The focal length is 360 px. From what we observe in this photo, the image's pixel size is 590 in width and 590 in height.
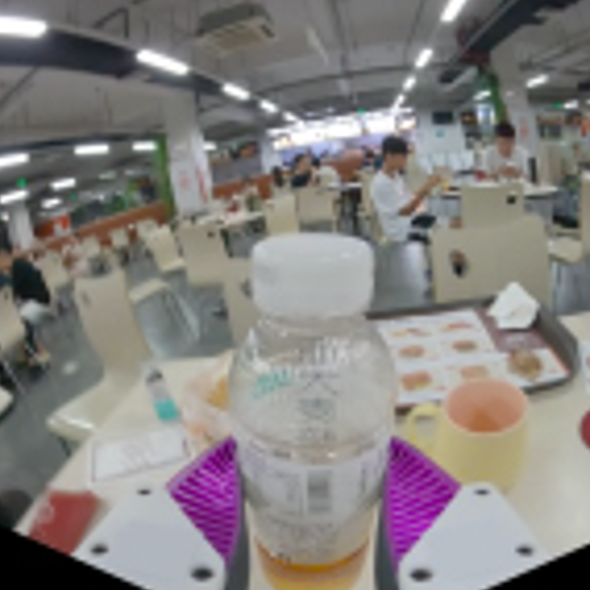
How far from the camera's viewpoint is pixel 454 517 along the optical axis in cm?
7.9

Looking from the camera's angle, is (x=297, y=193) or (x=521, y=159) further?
(x=297, y=193)

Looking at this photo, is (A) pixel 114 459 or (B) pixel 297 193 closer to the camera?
(A) pixel 114 459

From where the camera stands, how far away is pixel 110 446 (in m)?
0.47

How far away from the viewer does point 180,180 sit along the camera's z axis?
7.25 meters

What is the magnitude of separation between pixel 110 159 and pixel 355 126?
5.68 meters

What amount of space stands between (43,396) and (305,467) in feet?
10.39

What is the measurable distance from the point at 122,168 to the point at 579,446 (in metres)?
9.04

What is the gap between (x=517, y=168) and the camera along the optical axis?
224.2cm

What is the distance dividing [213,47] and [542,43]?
600.0 centimetres

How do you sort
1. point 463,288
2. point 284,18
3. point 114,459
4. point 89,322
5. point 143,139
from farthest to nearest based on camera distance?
point 143,139 > point 284,18 > point 89,322 > point 463,288 > point 114,459

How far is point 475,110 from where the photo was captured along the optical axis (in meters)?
6.58

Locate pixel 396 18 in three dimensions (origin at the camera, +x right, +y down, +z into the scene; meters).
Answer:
(1.606, -4.619, 4.538)

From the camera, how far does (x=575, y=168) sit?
460.2 centimetres

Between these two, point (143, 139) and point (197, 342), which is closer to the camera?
point (197, 342)

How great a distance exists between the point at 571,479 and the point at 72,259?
5.98 metres

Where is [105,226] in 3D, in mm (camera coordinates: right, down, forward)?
(-4037, -1453, 6888)

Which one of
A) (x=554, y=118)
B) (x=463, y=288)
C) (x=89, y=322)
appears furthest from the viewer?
(x=554, y=118)

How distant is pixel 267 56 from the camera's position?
18.290ft

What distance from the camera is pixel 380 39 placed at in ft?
17.67

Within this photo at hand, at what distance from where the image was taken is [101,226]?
6.82 meters

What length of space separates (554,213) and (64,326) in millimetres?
5492

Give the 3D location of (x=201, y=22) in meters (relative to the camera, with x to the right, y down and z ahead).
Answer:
(-1.199, -3.309, 3.372)
